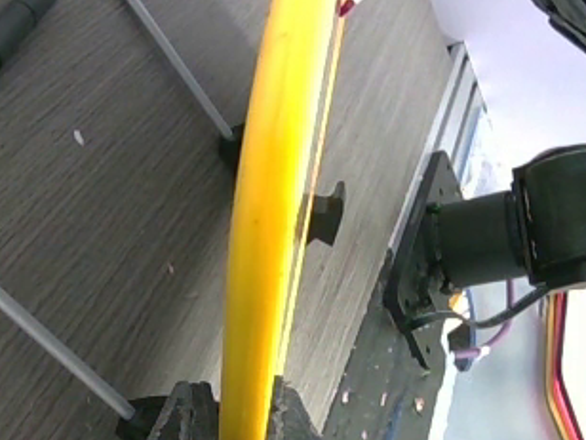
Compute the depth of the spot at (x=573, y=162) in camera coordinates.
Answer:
Roughly 480 millimeters from the viewpoint.
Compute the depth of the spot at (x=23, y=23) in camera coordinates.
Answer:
Roughly 242 millimeters from the viewpoint.
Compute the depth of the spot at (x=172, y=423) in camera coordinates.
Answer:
Roughly 113 millimeters from the viewpoint.
